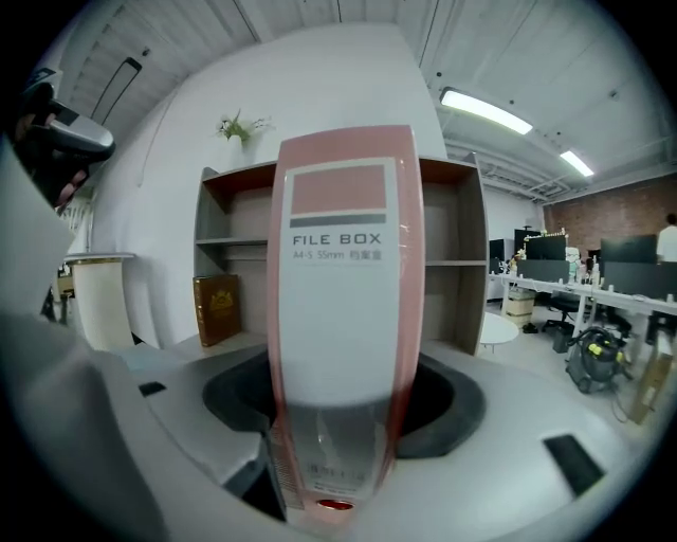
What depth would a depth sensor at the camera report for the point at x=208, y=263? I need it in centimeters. 45.6 cm
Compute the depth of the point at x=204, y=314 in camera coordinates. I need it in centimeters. 38.3 cm
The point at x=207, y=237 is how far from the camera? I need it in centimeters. 44.5 cm
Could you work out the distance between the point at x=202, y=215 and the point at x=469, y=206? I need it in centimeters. 84.2 cm
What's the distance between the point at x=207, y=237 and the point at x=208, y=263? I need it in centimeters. 8.7 cm
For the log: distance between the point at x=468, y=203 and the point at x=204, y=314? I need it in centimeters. 86.4 cm
